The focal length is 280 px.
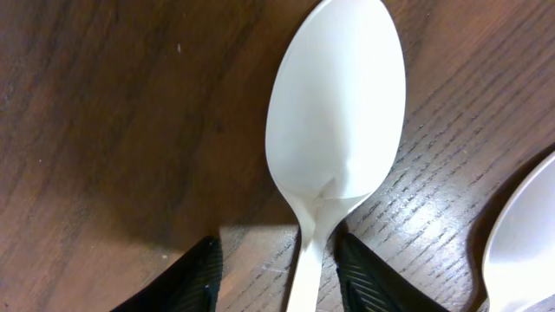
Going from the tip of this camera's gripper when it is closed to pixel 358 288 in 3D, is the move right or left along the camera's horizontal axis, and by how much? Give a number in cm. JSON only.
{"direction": "right", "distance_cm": 2.2}

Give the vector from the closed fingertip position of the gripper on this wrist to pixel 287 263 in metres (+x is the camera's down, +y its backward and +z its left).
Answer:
(0.003, -0.003, -0.005)

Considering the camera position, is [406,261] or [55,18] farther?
[406,261]

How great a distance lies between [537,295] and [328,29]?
4.57 inches

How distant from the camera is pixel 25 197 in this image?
0.296 feet

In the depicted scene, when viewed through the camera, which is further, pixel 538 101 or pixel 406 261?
pixel 406 261

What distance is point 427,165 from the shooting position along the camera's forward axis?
8.5 centimetres

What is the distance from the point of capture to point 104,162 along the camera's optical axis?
8.6 cm

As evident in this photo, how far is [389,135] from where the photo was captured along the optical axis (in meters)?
0.079

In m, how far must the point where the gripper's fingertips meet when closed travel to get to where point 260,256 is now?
0.005

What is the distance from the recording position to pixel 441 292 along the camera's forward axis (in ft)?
0.335

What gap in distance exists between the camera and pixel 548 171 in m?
0.082

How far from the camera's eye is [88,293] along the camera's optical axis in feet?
0.344

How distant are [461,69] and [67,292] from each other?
151 millimetres

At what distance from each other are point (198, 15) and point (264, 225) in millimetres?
65

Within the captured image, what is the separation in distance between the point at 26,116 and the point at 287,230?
85 millimetres

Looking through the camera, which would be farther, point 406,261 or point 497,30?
point 406,261

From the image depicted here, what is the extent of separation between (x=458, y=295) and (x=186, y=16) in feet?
0.424

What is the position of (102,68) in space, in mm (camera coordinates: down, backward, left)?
(-23, -76, 47)

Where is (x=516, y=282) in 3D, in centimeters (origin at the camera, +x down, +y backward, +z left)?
(4.4, -9.5, -8.2)

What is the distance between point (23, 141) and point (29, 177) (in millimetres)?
12

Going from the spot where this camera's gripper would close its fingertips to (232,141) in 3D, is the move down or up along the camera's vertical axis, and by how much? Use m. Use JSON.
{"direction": "up", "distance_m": 0.039}

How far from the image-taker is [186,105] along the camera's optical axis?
79 millimetres

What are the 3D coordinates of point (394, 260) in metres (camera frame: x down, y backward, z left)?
(0.037, -0.097, -0.041)

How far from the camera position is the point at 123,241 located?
96mm
